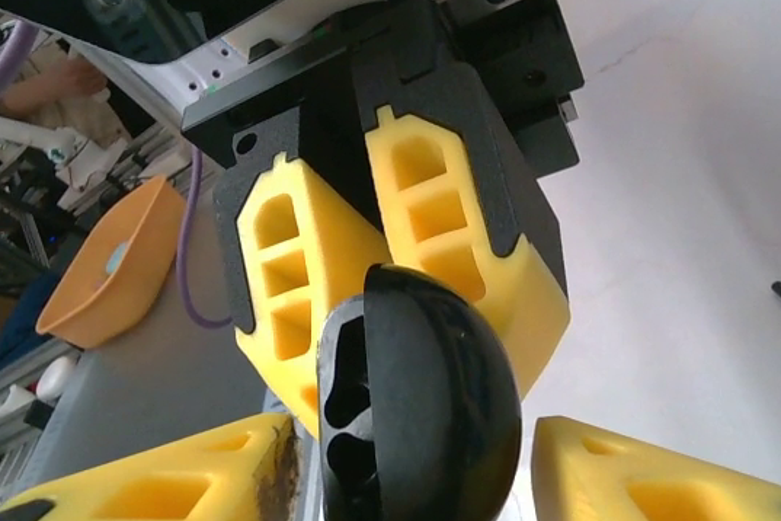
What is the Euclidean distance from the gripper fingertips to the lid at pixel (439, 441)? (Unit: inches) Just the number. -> 0.9
